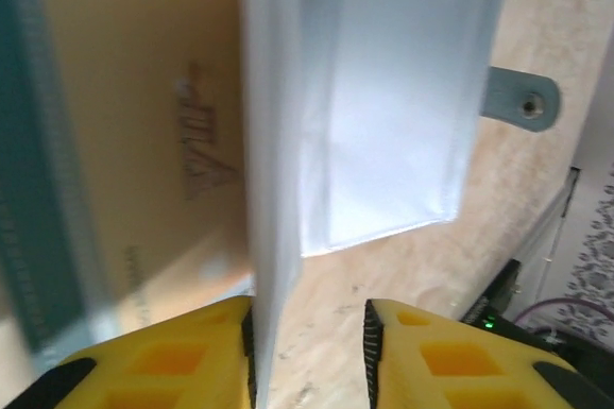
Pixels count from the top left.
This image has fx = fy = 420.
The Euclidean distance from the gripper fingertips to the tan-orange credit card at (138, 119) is 5.7 centimeters.
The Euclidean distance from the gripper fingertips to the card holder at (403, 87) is 7.5 centimeters.
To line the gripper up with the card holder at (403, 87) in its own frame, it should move 2.8 centimeters right and 3.6 centimeters up.
